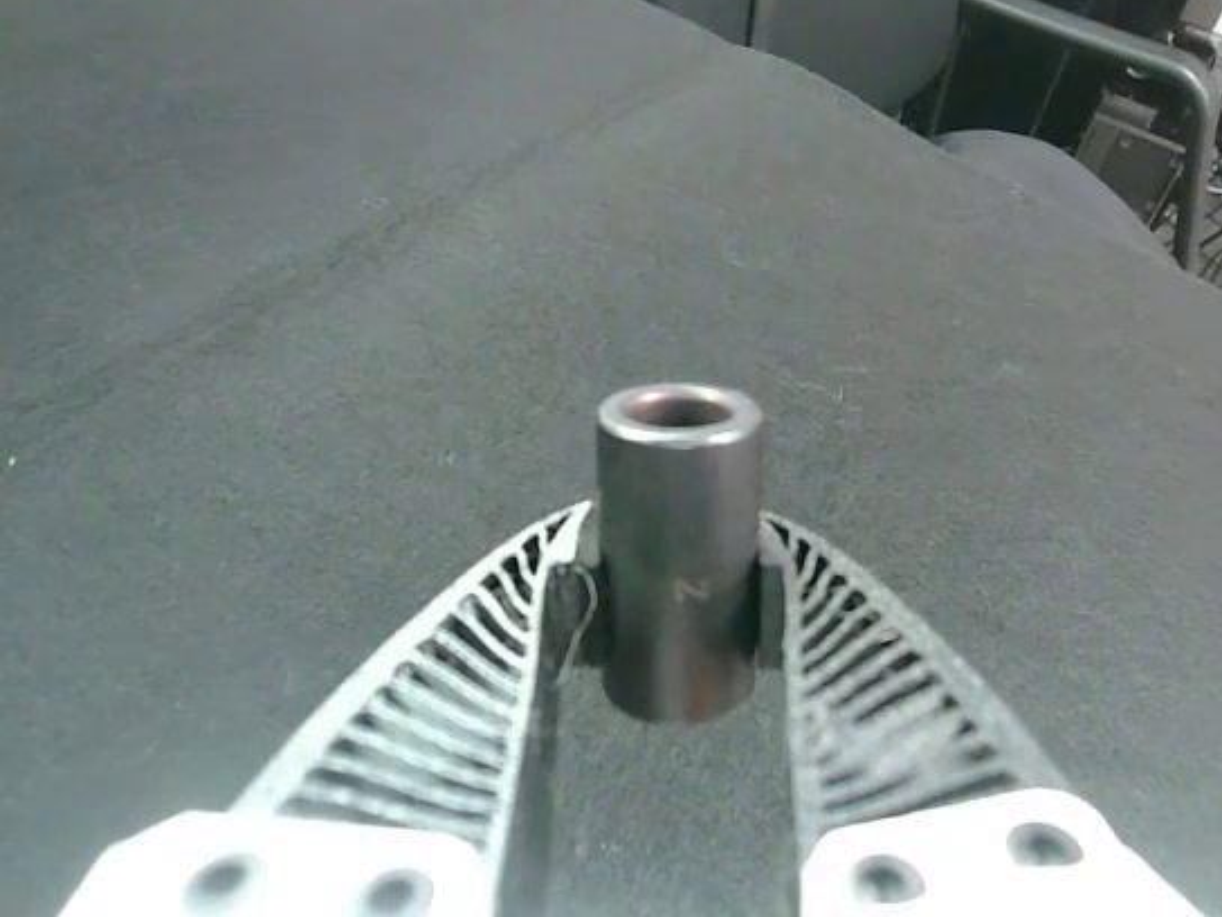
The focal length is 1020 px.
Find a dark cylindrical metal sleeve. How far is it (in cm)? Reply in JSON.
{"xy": [677, 443], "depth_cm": 11.2}
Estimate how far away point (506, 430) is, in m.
0.32
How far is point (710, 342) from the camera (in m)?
0.36
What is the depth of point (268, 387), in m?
0.31
